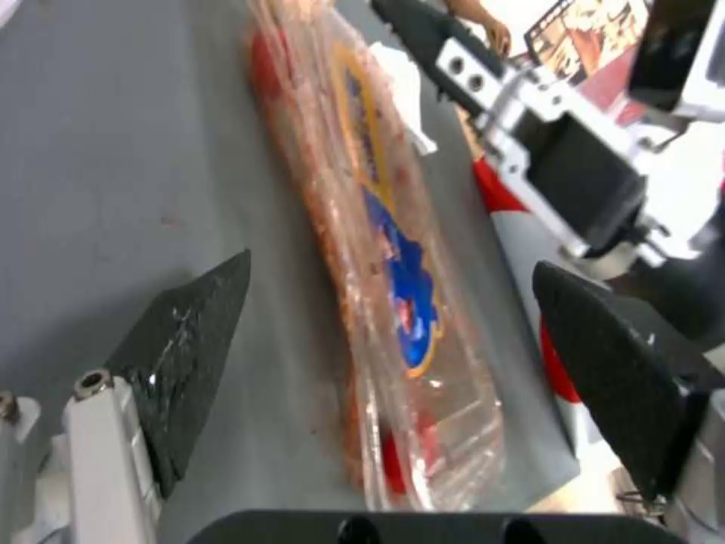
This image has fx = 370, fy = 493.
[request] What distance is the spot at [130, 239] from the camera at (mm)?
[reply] 116
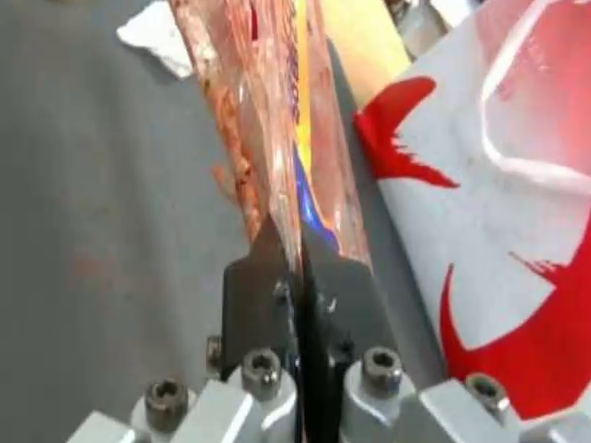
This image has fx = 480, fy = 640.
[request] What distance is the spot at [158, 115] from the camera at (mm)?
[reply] 262
